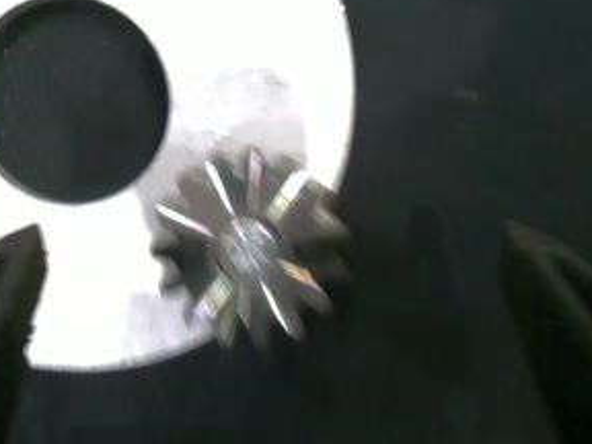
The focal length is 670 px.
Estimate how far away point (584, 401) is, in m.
0.10
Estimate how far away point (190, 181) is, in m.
0.15
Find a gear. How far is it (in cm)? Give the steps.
Pixel: (253, 235)
Edges: (180, 191), (329, 310)
Apparent size = √((329 - 180)² + (310 - 191)²) = 191 px
Physical size ≈ 4.4 cm
Distance from the camera = focal length · physical size / apparent size = 670 · 4.4 / 191 = 15.4 cm
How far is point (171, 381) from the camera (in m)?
0.19
